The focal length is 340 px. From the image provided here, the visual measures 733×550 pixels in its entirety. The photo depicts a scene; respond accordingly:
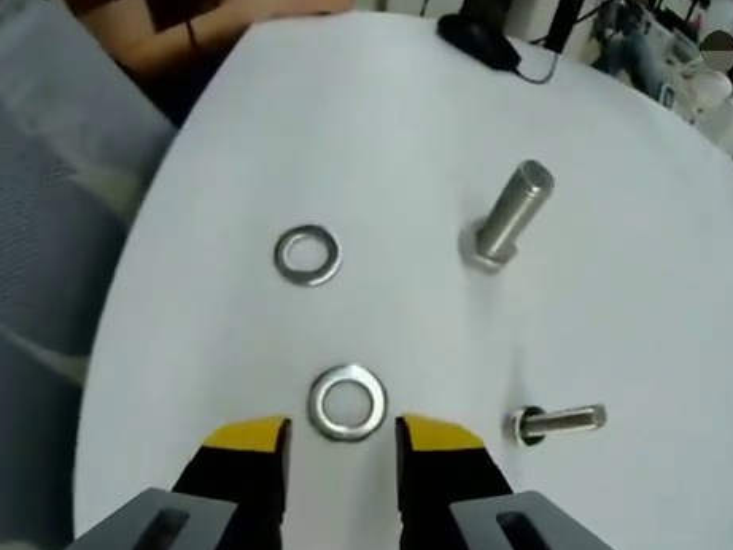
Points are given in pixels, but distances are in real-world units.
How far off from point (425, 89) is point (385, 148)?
9.3 cm

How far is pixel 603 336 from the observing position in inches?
6.70

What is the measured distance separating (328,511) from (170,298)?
13.4cm

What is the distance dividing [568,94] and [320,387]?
15.51 inches

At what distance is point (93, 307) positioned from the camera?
17.9cm

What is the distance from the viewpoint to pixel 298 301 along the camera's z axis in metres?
0.166

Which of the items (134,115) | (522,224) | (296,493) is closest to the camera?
(296,493)

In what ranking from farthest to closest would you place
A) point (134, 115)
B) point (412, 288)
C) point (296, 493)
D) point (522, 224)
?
point (134, 115), point (412, 288), point (522, 224), point (296, 493)

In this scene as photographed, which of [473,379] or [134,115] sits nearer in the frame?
[473,379]

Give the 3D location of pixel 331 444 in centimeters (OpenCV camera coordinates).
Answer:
(-1.4, 7.6, 13.7)

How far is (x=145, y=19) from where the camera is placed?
0.938 ft

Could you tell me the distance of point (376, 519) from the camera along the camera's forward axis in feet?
0.401

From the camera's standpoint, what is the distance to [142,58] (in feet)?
0.974

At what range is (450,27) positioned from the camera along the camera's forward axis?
0.987 feet

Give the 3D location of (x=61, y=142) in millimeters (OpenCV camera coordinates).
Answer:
(-198, -89, 140)

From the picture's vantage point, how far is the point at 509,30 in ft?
5.529

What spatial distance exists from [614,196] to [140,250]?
359 millimetres

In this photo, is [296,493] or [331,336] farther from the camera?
[331,336]

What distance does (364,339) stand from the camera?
0.160 meters

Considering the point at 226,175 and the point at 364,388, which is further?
the point at 226,175

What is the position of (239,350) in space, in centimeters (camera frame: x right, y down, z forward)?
(-6.1, 3.7, 15.1)

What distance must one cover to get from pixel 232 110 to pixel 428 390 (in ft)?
0.795

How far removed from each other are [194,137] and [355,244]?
153mm
